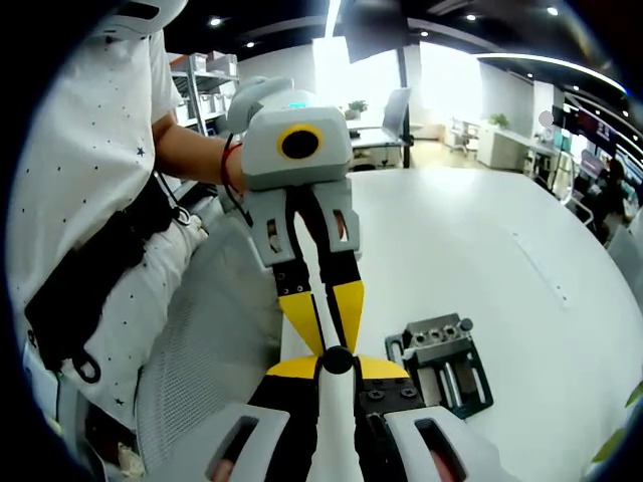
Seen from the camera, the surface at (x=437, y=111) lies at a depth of 3184 mm.
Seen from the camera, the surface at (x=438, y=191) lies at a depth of 612 mm.
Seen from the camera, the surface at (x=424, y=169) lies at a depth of 762 mm.
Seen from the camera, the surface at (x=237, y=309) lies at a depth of 321 mm.
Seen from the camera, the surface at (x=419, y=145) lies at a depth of 3505 mm.
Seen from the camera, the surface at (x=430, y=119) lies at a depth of 3341 mm.
